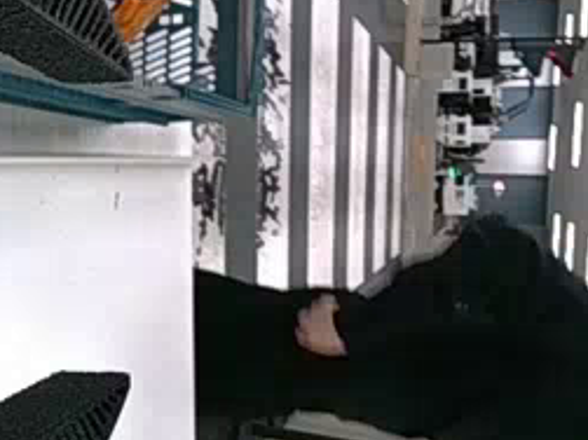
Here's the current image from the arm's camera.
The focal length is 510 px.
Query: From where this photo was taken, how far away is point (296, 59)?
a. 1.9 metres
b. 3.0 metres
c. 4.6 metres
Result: b.
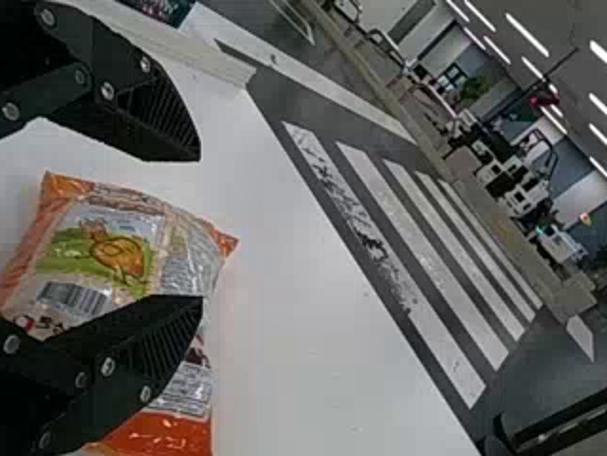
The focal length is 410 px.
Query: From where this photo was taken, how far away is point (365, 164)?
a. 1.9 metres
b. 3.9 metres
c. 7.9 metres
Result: b.
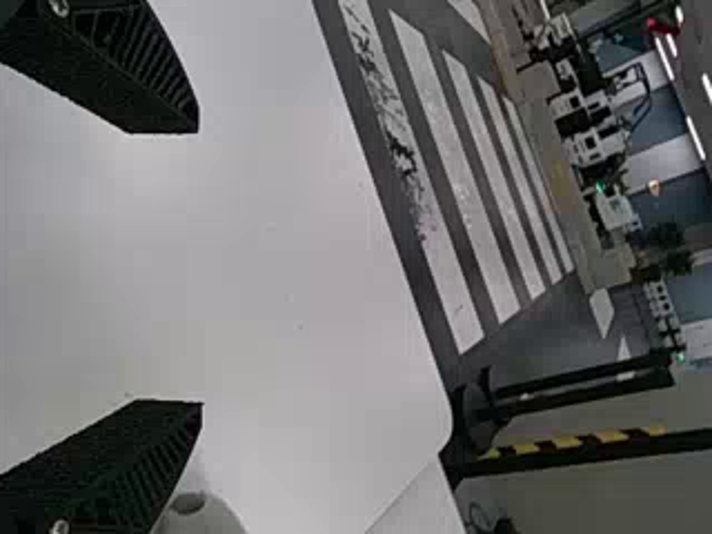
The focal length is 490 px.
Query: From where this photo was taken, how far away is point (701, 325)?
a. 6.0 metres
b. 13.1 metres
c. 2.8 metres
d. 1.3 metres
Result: b.
